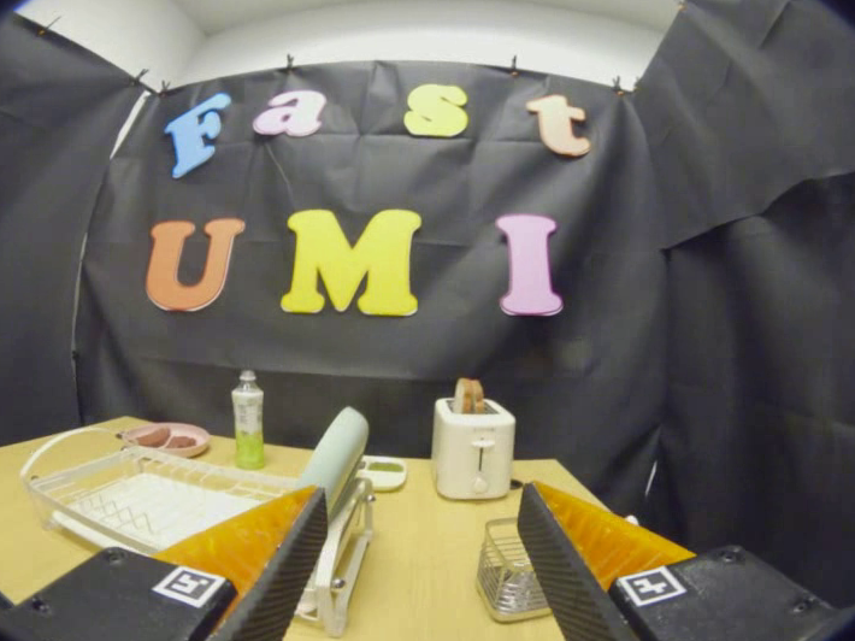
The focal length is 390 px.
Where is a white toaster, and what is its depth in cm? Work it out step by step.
Pixel: (473, 435)
Edge pixels: (431, 448), (512, 450)
Size in the image = sqrt((512 - 431)^2 + (450 - 448)^2) = 81 px
Real size: about 13.2 cm
Distance = focal length * real size / size in the image = 390 * 13.2 / 81 = 63.6 cm
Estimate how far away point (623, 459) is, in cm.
90.9
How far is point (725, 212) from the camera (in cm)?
62.1
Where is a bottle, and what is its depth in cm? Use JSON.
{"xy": [243, 397], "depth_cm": 66.5}
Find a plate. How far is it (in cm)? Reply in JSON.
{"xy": [163, 435], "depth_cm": 71.6}
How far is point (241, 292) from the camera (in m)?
0.91
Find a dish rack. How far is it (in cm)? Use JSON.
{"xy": [136, 499], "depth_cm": 39.0}
